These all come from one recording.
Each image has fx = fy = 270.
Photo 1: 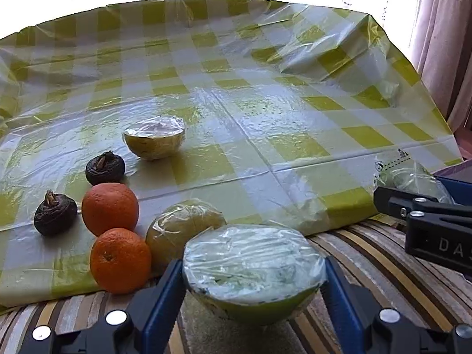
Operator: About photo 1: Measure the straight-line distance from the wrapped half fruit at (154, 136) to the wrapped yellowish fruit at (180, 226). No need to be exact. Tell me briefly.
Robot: About 0.11 meters apart.
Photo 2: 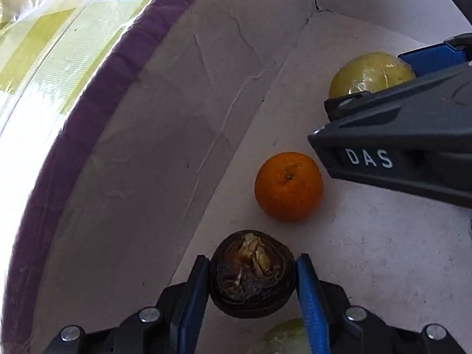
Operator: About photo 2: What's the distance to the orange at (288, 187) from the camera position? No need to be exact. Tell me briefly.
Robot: 0.13 meters.
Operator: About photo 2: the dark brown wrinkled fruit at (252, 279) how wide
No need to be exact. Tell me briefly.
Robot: 0.04 meters
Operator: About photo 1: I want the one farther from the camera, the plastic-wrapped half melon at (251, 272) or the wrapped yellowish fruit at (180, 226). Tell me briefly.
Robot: It would be the wrapped yellowish fruit.
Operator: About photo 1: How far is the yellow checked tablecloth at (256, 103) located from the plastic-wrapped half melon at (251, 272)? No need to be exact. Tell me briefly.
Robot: Close to 0.33 meters.
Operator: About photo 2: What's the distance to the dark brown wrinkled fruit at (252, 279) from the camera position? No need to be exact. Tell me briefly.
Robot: The depth is 0.11 meters.
